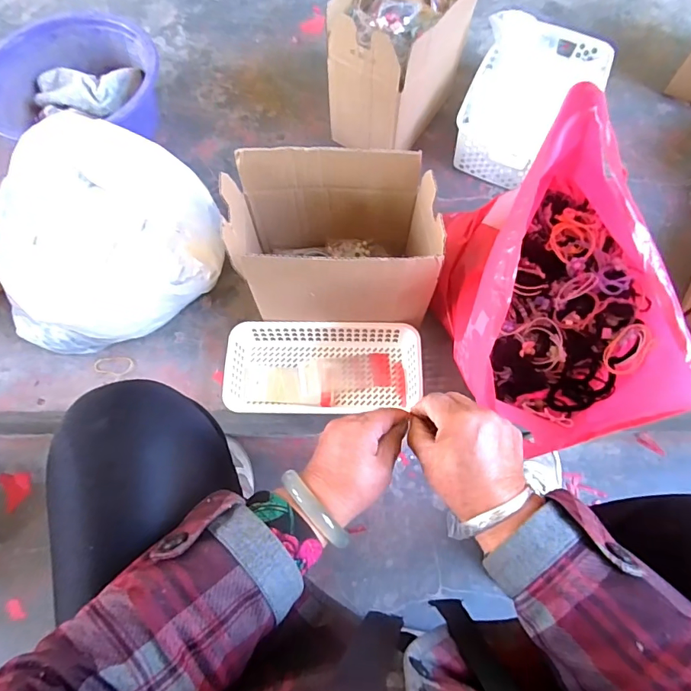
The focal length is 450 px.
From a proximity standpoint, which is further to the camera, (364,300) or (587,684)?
(364,300)

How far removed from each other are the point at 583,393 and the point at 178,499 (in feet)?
1.60

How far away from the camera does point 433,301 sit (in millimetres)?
663

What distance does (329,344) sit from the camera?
2.194 feet

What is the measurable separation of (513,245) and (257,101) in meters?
0.65

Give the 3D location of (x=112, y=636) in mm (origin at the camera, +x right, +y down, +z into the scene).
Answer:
(-143, 178, 276)

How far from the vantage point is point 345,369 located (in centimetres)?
65.9

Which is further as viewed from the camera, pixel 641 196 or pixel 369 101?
pixel 641 196

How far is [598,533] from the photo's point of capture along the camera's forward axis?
1.025ft

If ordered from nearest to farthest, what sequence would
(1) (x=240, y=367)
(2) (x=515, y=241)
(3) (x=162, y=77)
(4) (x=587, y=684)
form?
(4) (x=587, y=684) → (2) (x=515, y=241) → (1) (x=240, y=367) → (3) (x=162, y=77)

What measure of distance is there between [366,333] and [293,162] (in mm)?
251

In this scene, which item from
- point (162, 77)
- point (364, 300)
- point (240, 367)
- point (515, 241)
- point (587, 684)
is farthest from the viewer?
point (162, 77)

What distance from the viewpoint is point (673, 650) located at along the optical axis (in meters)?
0.27

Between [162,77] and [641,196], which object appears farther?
[162,77]

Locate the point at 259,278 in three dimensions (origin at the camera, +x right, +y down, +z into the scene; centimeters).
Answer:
(-9.9, -7.8, 51.9)

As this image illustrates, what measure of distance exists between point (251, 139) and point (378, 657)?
2.642 feet

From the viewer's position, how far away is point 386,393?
64.8 centimetres

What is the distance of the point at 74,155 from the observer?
2.063ft

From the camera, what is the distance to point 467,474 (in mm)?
333

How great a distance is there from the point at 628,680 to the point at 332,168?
54.0 centimetres

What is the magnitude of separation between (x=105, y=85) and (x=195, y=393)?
21.80 inches

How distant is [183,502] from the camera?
391mm

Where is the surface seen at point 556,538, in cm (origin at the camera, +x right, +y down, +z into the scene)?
(14.3, 13.0, 30.5)
